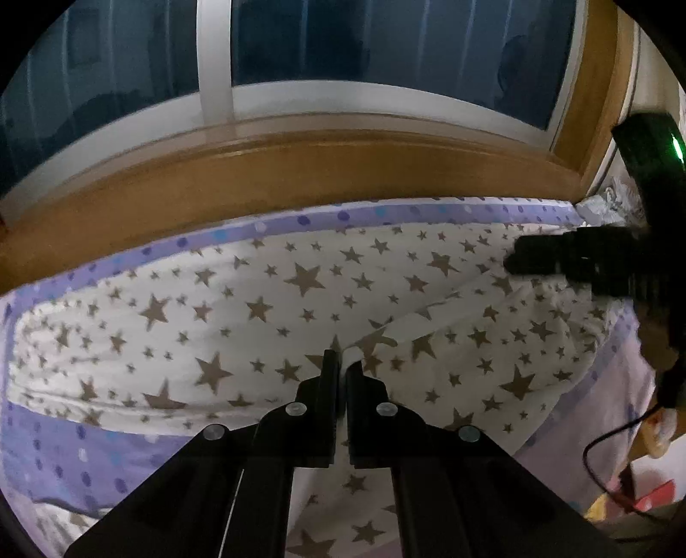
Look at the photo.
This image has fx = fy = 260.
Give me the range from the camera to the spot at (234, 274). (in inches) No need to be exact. I'd say 8 in.
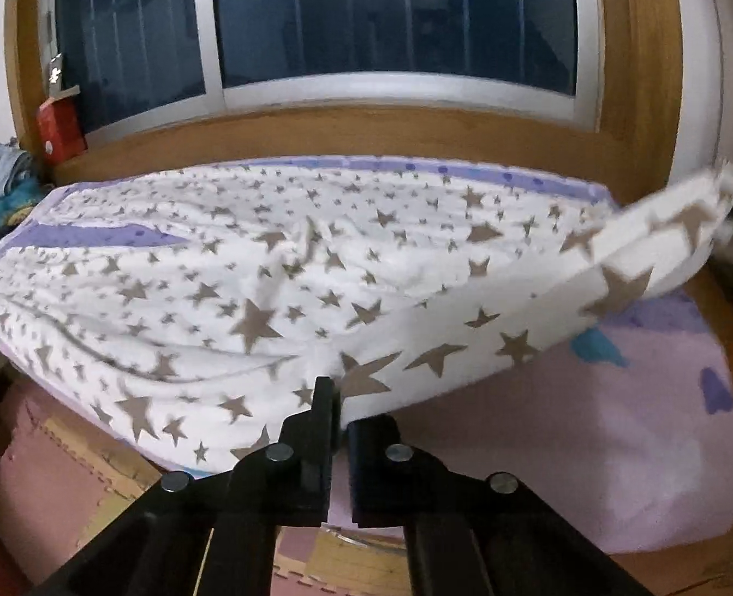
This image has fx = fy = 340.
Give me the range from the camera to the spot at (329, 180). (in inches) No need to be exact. I'd say 15 in.
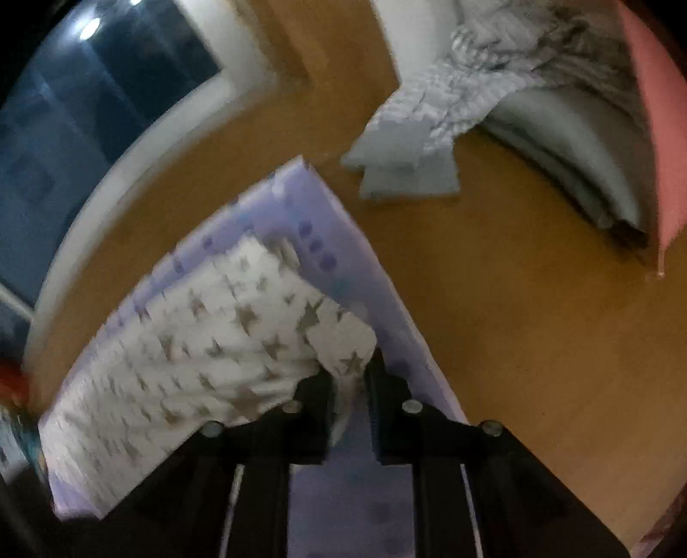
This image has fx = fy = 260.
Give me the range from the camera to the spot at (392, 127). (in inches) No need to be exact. I'd say 8 in.
